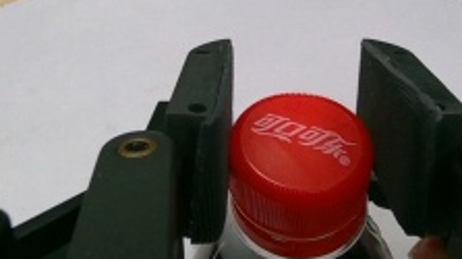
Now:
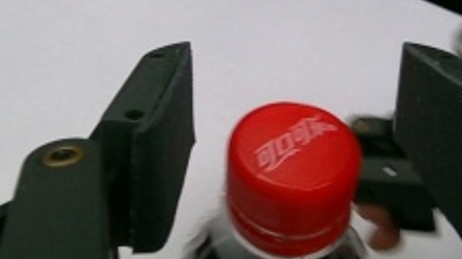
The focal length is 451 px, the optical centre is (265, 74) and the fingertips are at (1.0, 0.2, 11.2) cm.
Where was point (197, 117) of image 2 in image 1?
[236, 111]
